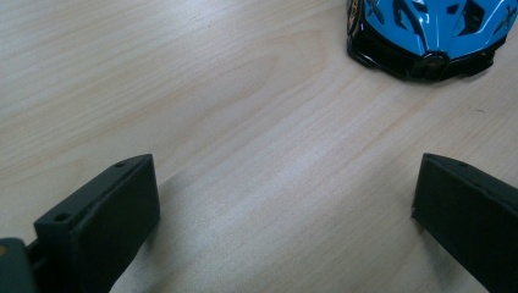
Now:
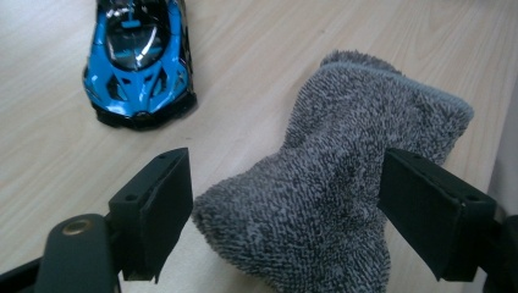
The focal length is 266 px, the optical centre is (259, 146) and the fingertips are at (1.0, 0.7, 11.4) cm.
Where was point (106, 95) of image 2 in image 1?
[390, 17]
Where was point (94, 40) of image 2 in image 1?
out of view
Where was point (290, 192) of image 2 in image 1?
out of view
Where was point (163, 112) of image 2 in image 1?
[458, 64]
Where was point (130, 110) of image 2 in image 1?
[419, 47]
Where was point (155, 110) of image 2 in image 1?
[456, 57]
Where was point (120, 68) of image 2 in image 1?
out of view
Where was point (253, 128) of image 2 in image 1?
out of view
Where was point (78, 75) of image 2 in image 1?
out of view
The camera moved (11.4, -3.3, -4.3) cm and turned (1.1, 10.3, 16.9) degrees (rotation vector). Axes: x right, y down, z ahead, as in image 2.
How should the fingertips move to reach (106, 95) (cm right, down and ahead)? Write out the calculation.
Same point in image 1: (390, 17)
Lens distortion: small
With the camera's turn undone = (390, 17) rotated by (-1.1, -10.3, -16.9) degrees = (296, 6)
Shift in x = 296 - 106 = 190 px
Pixels from centre = 296 - 259 = 37 px
Depth = (focal length * move right - pixels from centre * move ahead) / shift = (266 * 11.4 - 37 * (-4.3)) / 190 = (3032.4 - (-159.1)) / 190 = 3191.5 / 190 = 16.8 cm
Right of the camera = (x - centre x) * depth / focal length = (106 - 259) * 16.8 / 266 = -9.7 cm
Down from the camera = (y - centre y) * depth / focal length = (95 - 146) * 16.8 / 266 = -3.2 cm
From the fingertips = (right, down, depth) - fingertips = (-9.7, -3.2, 16.8) - (1.0, 0.7, 11.4) = (-10.7, -3.9, 5.4) cm
Between the fingers? no
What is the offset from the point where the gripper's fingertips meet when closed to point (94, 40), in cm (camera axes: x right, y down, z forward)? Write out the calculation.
Same point in image 1: out of view, so can't triangulate
Depth: about 18.0 cm
Right of the camera: about -11.3 cm
Down from the camera: about -7.3 cm
From the fingertips = (right, down, depth) - fingertips = (-11.3, -7.3, 18.0) - (1.0, 0.7, 11.4) = (-12.3, -8.0, 6.6) cm
Between the fingers? no
